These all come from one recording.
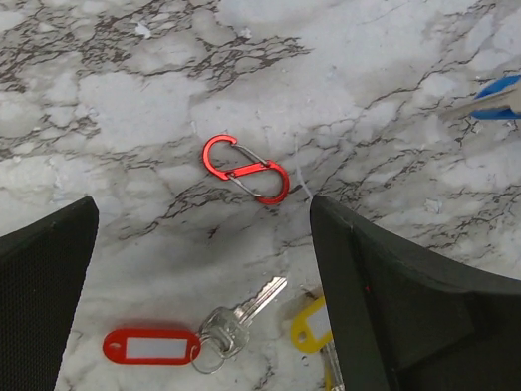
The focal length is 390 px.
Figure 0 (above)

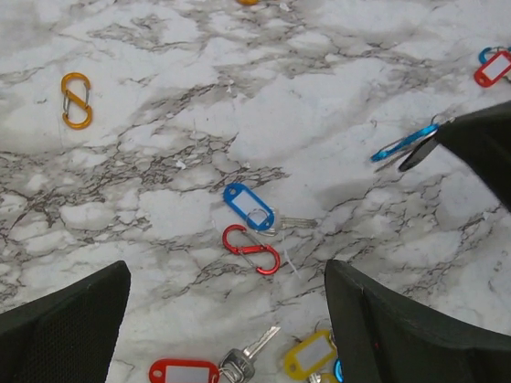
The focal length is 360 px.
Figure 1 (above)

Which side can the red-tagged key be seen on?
left
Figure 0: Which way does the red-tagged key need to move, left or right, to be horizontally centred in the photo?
right
